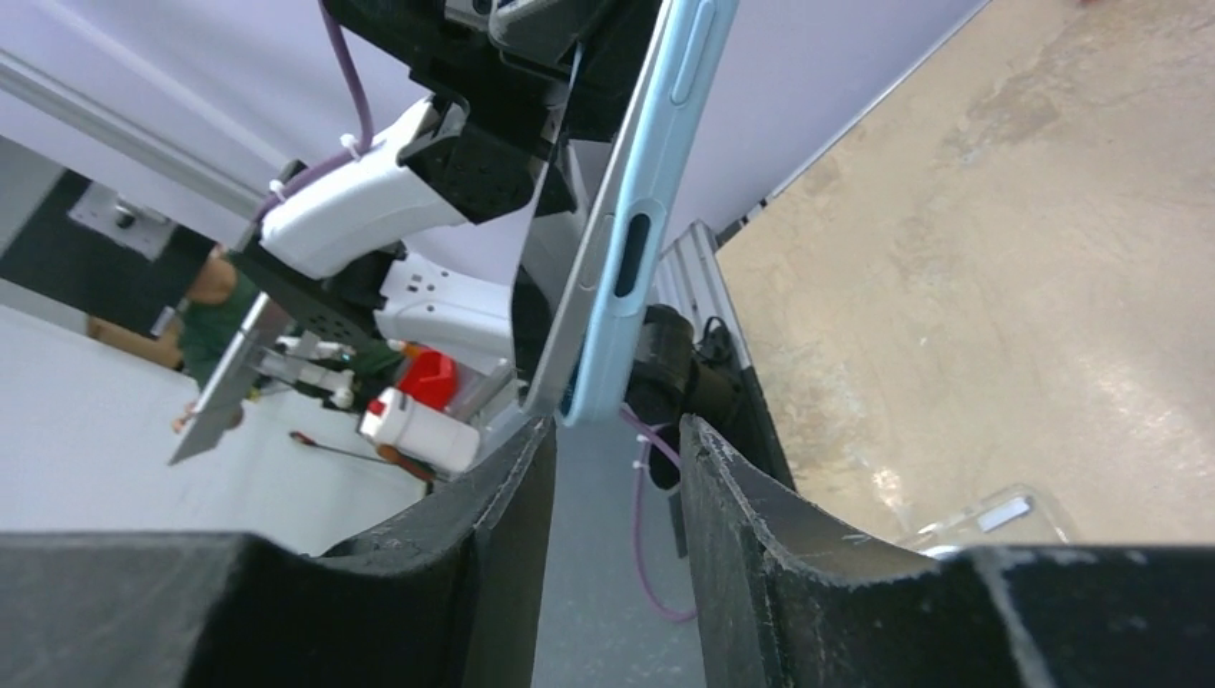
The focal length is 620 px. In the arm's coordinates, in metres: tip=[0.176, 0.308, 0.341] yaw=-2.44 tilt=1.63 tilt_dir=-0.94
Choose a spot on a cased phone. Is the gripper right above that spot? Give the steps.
Cased phone: pixel (636, 230)
Spot straight below the gripper: below the picture
Gap right in the picture ≈ 0.043 m
Gap up in the picture ≈ 0.016 m
Picture right, in the arm's axes = (cos(yaw), sin(yaw)) = (cos(-2.44), sin(-2.44)) = (-0.764, -0.645)
Picture up, in the arm's axes = (-sin(yaw), cos(yaw)) = (0.645, -0.764)
Move = gap right × picture right + gap up × picture up = 0.043 × (-0.764, -0.645) + 0.016 × (0.645, -0.764) = (-0.023, -0.040) m
Goal = tip + move = (0.176, 0.308) + (-0.023, -0.040) = (0.153, 0.268) m
Distance to move = √((-0.023)² + (-0.040)²) = 0.046 m
Lined up (within 0.02 m)? 0.046 ≥ 0.02, so no
